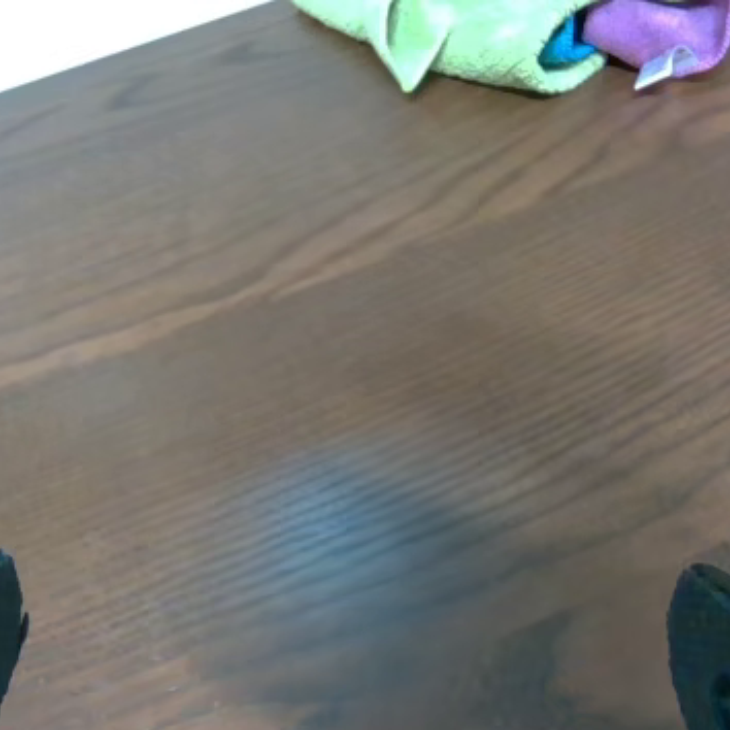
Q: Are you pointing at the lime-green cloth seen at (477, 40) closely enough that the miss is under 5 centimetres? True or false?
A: False.
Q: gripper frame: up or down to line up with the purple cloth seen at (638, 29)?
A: To aim directly at the purple cloth seen at (638, 29), the end effector must shift, in its own frame, up.
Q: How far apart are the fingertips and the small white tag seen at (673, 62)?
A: About 37.4 centimetres.
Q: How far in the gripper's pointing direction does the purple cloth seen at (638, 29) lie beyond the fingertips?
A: 33.5 centimetres more.
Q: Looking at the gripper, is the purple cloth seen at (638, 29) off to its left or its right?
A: From what I can see, right.
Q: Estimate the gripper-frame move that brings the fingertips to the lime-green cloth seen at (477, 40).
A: It's 7.6 centimetres right, 8.4 centimetres up and 35.3 centimetres forward in the gripper's frame.
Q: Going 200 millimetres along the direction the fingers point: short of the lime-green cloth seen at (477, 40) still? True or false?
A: True.
